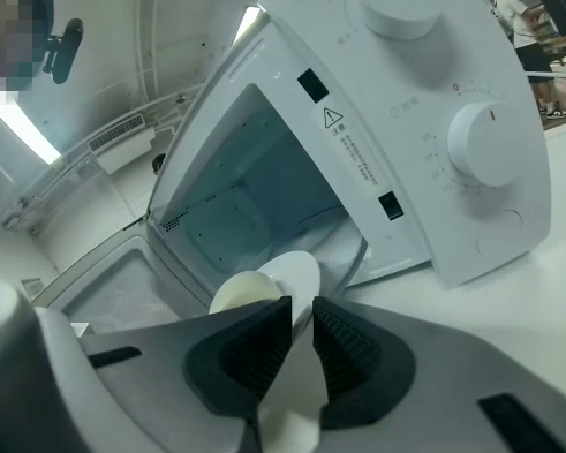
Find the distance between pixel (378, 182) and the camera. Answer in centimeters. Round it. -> 11 centimeters
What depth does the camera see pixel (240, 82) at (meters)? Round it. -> 0.11 meters
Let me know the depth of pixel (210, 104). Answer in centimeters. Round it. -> 13 centimeters
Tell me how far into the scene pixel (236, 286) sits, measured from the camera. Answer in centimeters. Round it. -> 16 centimeters
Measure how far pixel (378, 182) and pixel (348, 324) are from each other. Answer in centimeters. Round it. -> 9 centimeters
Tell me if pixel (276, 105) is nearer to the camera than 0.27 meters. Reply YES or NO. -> YES
